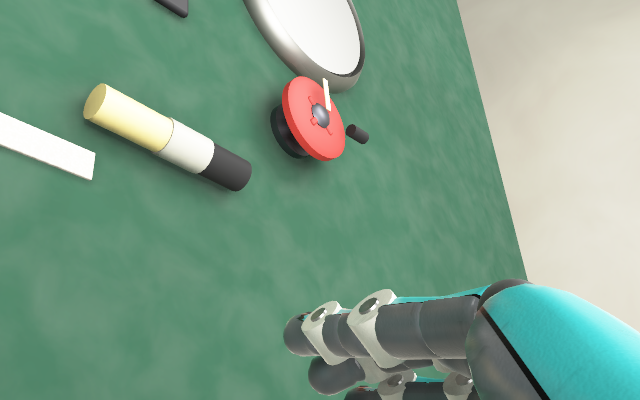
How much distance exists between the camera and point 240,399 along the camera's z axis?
455 millimetres

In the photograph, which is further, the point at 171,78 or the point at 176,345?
the point at 171,78

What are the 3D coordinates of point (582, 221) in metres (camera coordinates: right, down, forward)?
(0.860, 0.070, 1.990)

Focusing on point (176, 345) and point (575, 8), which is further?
point (575, 8)

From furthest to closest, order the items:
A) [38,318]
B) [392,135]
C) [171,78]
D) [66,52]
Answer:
[392,135] > [171,78] > [66,52] > [38,318]

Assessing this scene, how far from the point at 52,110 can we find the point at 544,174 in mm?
1961

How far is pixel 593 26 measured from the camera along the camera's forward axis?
2.162 meters

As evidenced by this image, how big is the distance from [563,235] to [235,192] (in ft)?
5.677

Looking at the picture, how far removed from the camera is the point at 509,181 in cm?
219.7

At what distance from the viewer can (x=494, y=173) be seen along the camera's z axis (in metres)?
1.129

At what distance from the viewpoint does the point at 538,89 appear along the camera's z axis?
7.311 feet

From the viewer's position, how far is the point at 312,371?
5.35 inches

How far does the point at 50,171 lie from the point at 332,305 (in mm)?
326

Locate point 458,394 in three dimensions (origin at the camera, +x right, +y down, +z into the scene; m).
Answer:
(0.027, 0.038, 0.117)

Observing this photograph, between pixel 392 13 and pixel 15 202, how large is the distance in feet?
2.513

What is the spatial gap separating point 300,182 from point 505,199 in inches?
24.64

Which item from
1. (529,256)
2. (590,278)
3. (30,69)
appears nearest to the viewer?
(30,69)

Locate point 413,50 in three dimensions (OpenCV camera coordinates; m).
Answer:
(0.157, -0.251, 1.018)

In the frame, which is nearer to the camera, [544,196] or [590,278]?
[590,278]

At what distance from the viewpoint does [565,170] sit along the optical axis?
2076 mm

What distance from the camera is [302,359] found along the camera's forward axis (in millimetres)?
526

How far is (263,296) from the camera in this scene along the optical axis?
0.515 meters

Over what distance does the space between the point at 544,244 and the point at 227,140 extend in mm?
1731
